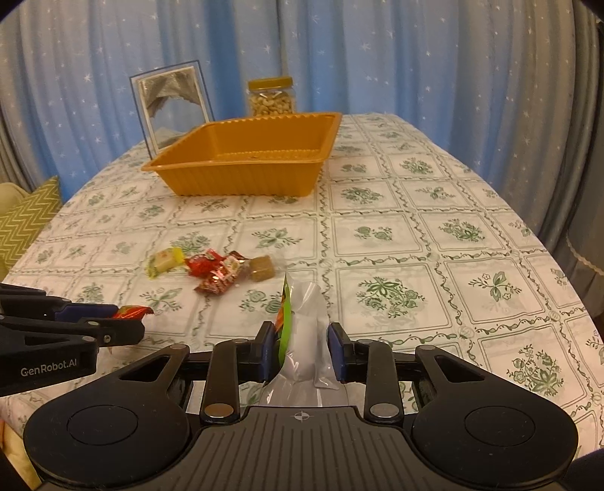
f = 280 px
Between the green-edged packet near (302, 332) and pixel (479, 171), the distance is 980 millimeters.
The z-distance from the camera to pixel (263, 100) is 498 millimeters.
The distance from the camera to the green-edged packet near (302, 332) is 129 millimeters.
